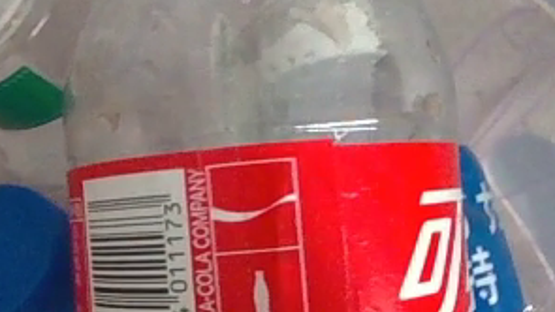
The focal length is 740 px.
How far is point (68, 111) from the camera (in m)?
0.11
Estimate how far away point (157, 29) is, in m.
0.10
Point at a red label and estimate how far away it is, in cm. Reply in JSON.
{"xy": [277, 296], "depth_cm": 9.2}
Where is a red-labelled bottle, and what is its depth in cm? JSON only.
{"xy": [269, 196], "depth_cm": 9.2}
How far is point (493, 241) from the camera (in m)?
0.16
